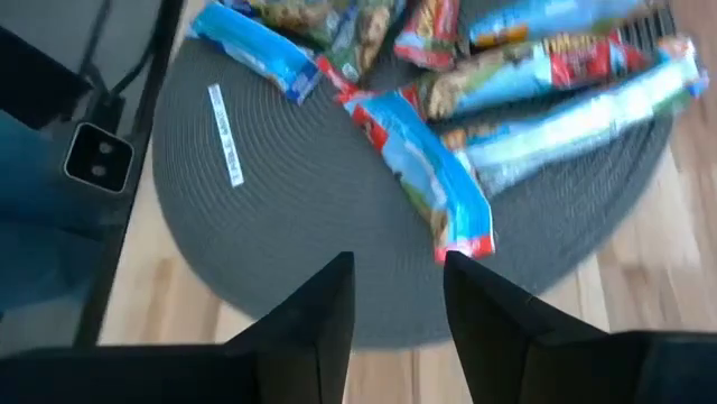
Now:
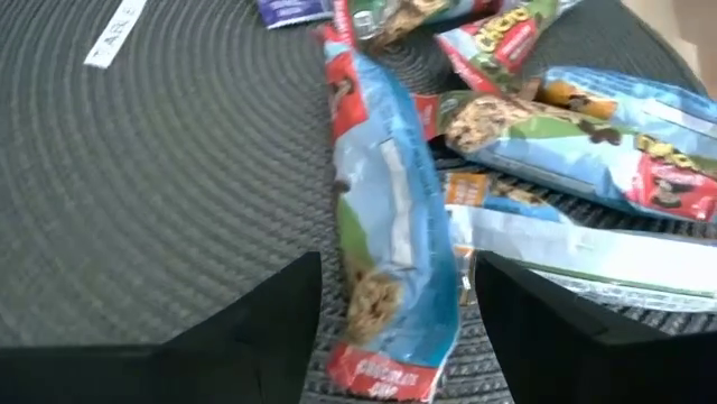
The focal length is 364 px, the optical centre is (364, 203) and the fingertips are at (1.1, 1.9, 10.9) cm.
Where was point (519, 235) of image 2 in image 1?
[491, 151]
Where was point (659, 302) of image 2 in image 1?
[588, 144]
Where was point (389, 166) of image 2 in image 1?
[412, 153]
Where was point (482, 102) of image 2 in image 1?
[439, 82]
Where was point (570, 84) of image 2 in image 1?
[489, 33]
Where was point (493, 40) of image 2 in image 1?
[429, 26]
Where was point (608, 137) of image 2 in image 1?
[525, 56]
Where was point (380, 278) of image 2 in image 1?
[438, 211]
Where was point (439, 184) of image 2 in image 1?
[441, 145]
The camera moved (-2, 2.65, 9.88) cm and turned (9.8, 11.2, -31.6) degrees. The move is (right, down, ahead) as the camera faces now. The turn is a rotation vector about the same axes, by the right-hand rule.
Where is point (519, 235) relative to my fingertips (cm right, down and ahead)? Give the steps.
Match in image 1: (491, 151)
Lens distortion: small
Corrected for the turn = (491, 151) rotated by (-9.8, -11.2, 31.6) degrees = (410, 264)
Parallax in x = 410 - 519 = -109 px
Pixels from centre = 410 - 364 = 46 px
Depth = (focal length * move right - pixels from centre * move ahead) / parallax = (364 * (-2) - 46 * 9.88) / (-109) = (-728 - 454.48) / (-109) = -1182.48 / (-109) = 10.8 cm
Right of the camera = (x - centre x) * depth / focal length = (519 - 364) * 10.8 / 364 = 4.6 cm
Down from the camera = (y - centre y) * depth / focal length = (235 - 203) * 10.8 / 364 = 0.9 cm
Offset = (right, down, depth) - fingertips = (4.6, 0.9, 10.8) - (1.1, 1.9, 10.9) = (3.5, -1.0, -0.1) cm
Between the fingers? maybe
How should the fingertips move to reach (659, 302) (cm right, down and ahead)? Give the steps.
Match in image 1: (588, 144)
Lens distortion: small
Corrected for the turn = (588, 144) rotated by (-9.8, -11.2, 31.6) degrees = (486, 304)
Parallax in x = 486 - 659 = -173 px
Pixels from centre = 486 - 364 = 122 px
Depth = (focal length * move right - pixels from centre * move ahead) / parallax = (364 * (-2) - 122 * 9.88) / (-173) = (-728 - 1205.36) / (-173) = -1933.36 / (-173) = 11.2 cm
Right of the camera = (x - centre x) * depth / focal length = (659 - 364) * 11.2 / 364 = 9.1 cm
Down from the camera = (y - centre y) * depth / focal length = (302 - 203) * 11.2 / 364 = 3.0 cm
Offset = (right, down, depth) - fingertips = (9.1, 3.0, 11.2) - (1.1, 1.9, 10.9) = (8.0, 1.1, 0.3) cm
Between the fingers? no
